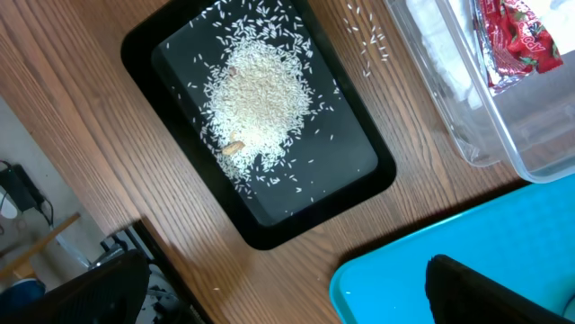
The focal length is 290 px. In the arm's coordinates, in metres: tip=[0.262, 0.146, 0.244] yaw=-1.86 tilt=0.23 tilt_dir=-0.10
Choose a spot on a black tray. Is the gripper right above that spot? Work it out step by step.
Black tray: at (350, 174)
Spot straight below the gripper: (297, 142)
Error right in the image ≈ 0.064 m
Error up in the image ≈ -0.036 m
Image right, in the arm's axes = (cos(yaw), sin(yaw)) = (cos(-1.86), sin(-1.86)) = (-0.285, -0.958)
Image up, in the arm's axes = (-sin(yaw), cos(yaw)) = (0.958, -0.285)
Move = error right × image right + error up × image up = 0.064 × (-0.285, -0.958) + (-0.036) × (0.958, -0.285) = (-0.053, -0.051) m
Target = tip + move = (0.262, 0.146) + (-0.053, -0.051) = (0.209, 0.095) m
Distance to move = √((-0.053)² + (-0.051)²) = 0.074 m
Lined up (within 0.02 m)? 0.074 ≥ 0.02, so no
